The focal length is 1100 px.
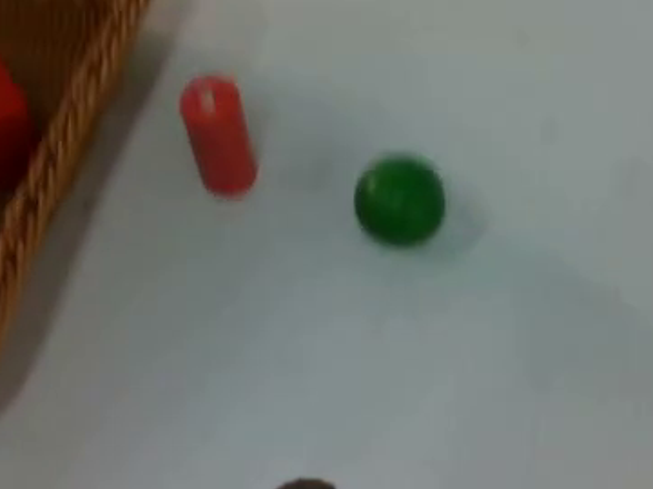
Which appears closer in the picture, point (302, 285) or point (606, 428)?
point (606, 428)

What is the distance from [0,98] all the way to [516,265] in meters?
0.260

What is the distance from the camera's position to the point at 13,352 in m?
0.542

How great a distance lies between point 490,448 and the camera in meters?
0.496

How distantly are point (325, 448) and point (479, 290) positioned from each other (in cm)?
10.8

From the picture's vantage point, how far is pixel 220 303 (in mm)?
545

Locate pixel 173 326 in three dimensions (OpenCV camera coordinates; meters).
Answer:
(-0.074, 0.040, 0.541)

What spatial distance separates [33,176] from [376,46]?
0.207 metres

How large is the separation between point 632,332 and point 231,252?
0.201m

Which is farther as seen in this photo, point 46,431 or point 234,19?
point 234,19

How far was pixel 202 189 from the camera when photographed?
581 mm

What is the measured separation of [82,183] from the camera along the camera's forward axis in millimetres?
589

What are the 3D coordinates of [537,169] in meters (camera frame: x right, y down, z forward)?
(0.110, -0.039, 0.569)

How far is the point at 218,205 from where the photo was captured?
1.885 feet

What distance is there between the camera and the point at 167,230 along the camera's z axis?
22.43 inches

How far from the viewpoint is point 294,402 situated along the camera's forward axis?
515mm

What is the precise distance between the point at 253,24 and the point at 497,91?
14.6cm

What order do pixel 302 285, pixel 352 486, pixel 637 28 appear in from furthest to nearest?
pixel 637 28, pixel 302 285, pixel 352 486

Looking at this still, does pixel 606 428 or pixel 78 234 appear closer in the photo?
pixel 606 428

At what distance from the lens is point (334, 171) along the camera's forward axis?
57.9 centimetres

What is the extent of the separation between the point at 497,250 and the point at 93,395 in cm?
20.7

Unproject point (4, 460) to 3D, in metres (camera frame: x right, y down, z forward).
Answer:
(-0.146, 0.099, 0.514)

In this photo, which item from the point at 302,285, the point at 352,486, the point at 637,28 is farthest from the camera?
the point at 637,28
